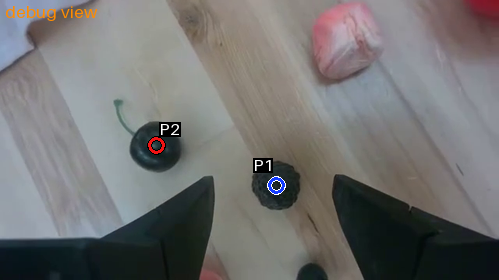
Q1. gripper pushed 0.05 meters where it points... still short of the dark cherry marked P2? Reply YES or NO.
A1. NO

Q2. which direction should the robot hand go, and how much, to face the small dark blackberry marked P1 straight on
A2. right by 0.002 meters, then down by 0.005 meters

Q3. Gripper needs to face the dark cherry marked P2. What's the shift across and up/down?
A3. left by 0.057 meters, then up by 0.010 meters

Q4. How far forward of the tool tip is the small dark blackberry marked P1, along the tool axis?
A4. 0.007 meters

